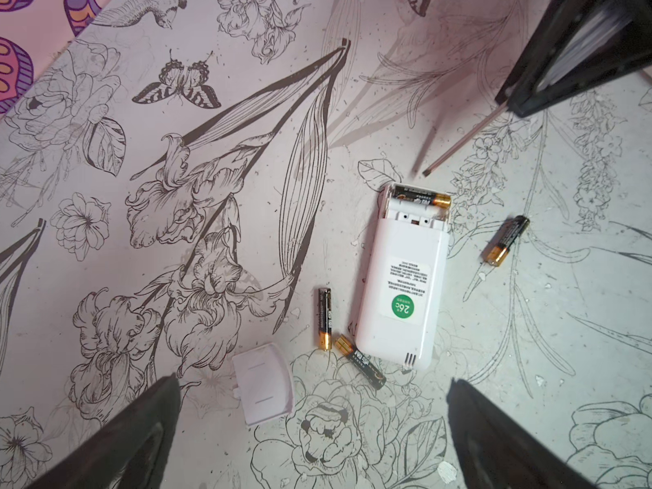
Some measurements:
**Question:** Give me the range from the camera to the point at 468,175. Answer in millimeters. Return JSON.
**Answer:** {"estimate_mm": 241}

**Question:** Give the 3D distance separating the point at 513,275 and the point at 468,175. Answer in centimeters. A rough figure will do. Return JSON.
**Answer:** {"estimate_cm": 8}

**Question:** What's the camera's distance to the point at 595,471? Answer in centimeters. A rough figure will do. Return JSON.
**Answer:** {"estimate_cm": 19}

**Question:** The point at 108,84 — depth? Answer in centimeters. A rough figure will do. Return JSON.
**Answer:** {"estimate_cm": 28}

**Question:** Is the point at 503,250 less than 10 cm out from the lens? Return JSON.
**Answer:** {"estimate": false}

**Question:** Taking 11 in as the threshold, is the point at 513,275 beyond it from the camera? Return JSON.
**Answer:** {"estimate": false}

